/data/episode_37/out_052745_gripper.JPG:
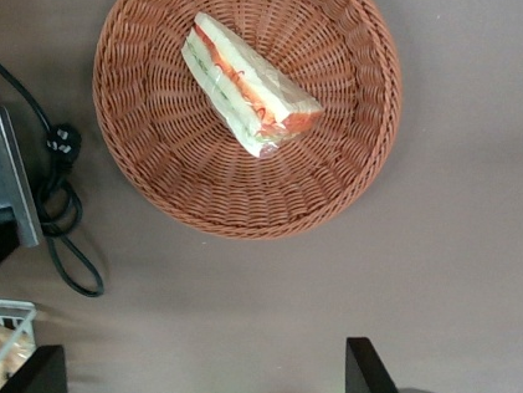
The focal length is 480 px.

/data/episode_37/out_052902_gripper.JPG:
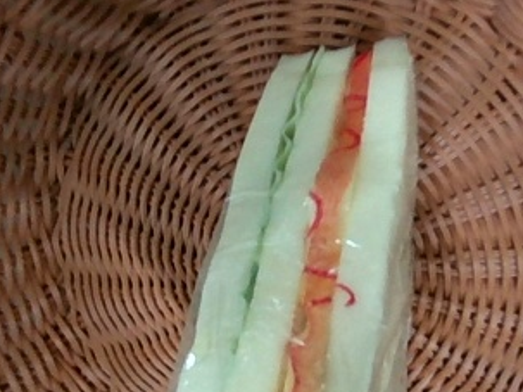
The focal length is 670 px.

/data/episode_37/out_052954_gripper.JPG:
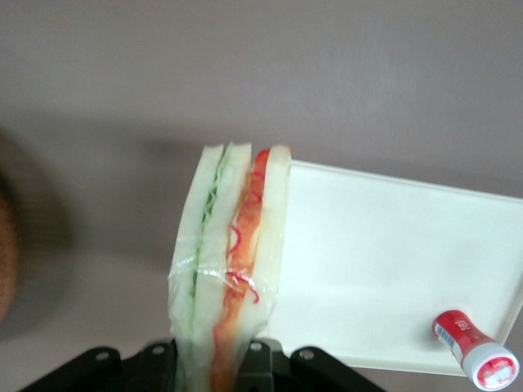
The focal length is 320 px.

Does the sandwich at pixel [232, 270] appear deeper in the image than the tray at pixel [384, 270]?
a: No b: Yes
a
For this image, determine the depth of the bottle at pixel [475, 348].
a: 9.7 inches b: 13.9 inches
b
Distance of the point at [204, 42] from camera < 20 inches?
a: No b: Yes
b
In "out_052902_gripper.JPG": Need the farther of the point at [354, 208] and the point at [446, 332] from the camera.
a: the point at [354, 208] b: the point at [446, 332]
b
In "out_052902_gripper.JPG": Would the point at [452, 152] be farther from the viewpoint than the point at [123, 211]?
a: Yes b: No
b
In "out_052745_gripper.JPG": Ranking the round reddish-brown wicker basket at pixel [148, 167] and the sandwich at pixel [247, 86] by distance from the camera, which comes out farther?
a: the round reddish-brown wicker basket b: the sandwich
a
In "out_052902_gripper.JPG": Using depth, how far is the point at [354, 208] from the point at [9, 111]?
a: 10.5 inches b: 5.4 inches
b
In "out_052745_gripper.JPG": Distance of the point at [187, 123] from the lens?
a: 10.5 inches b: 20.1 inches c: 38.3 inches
b
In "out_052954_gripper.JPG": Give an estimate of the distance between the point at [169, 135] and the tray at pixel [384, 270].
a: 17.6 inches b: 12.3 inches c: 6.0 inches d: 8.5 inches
b
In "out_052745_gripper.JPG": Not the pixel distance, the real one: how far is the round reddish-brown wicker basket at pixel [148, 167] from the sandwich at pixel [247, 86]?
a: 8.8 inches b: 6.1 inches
b
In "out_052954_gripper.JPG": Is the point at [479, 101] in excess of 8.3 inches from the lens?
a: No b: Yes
b
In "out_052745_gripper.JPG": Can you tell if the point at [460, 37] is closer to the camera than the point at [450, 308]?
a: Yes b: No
a
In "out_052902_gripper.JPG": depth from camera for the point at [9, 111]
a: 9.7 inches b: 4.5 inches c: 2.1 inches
a
